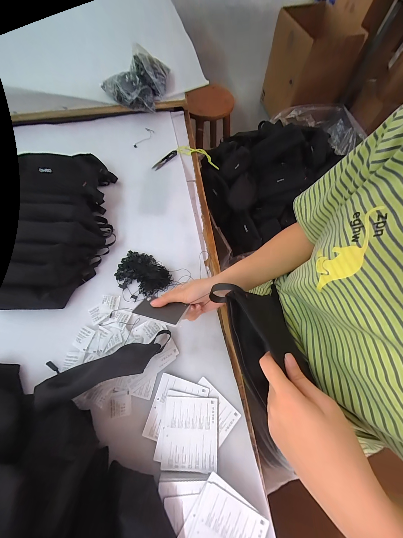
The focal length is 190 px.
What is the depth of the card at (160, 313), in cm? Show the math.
Endpoints: (139, 304), (183, 316)
Actual size ~ 7.7 cm
Apparent size = sqrt((183 - 139)**2 + (316 - 304)**2) = 46 px
Depth = focal length * actual size / apparent size = 190 * 7.7 / 46 = 31.8 cm
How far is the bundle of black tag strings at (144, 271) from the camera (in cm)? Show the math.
Endpoints: (118, 265), (171, 284)
Actual size ~ 12.8 cm
Apparent size = sqrt((171 - 118)**2 + (284 - 265)**2) = 56 px
Depth = focal length * actual size / apparent size = 190 * 12.8 / 56 = 43.4 cm
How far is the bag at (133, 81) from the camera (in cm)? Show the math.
Endpoints: (156, 58), (120, 105)
Actual size ~ 18.2 cm
Apparent size = sqrt((156 - 120)**2 + (105 - 58)**2) = 59 px
Depth = focal length * actual size / apparent size = 190 * 18.2 / 59 = 58.6 cm
